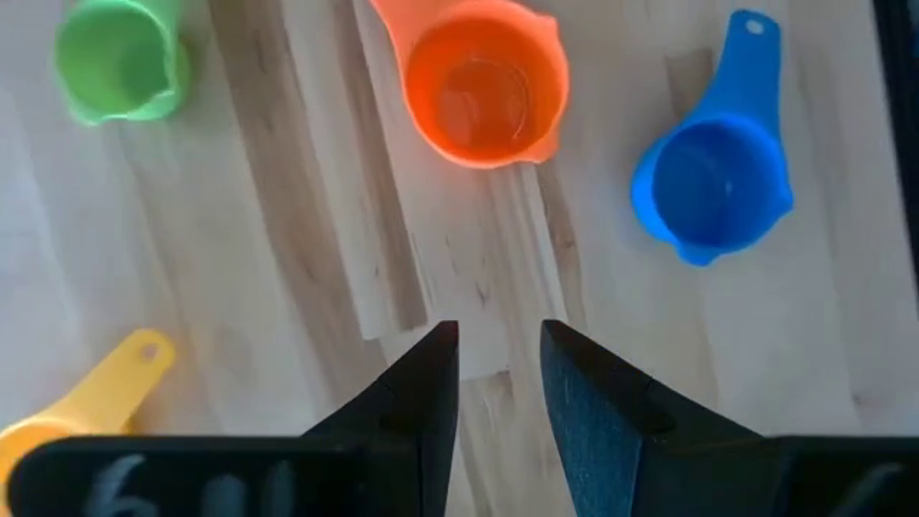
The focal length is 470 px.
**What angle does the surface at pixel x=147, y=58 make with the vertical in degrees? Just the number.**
63

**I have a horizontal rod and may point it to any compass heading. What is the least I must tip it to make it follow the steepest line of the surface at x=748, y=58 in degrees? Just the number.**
14

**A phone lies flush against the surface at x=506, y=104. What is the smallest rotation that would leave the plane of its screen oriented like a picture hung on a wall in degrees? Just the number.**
89

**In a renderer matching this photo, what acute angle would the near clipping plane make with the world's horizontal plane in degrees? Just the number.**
4

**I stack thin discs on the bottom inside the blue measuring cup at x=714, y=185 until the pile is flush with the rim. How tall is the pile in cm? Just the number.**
3.9

